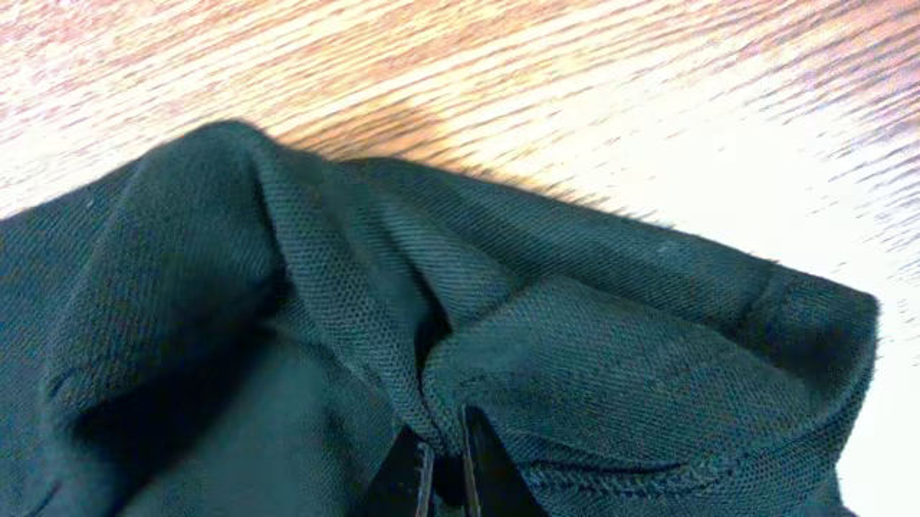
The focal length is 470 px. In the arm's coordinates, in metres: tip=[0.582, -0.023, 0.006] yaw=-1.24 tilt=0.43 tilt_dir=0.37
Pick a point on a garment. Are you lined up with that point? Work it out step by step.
Garment: at (269, 300)
Where the gripper would land: (455, 409)
Gap right in the picture ≈ -0.041 m
Gap up in the picture ≈ 0.025 m
Picture right, in the arm's axes = (cos(yaw), sin(yaw)) = (cos(-1.24), sin(-1.24)) = (0.325, -0.946)
Picture up, in the arm's axes = (-sin(yaw), cos(yaw)) = (0.946, 0.325)
Move = gap right · picture right + gap up · picture up = -0.041 · (0.325, -0.946) + 0.025 · (0.946, 0.325) = (0.010, 0.047) m
New position = tip + move = (0.582, -0.023) + (0.010, 0.047) = (0.592, 0.024) m
Distance to move = √(0.010² + 0.047²) = 0.048 m
Lined up (within 0.02 m)? 0.048 ≥ 0.02, so no
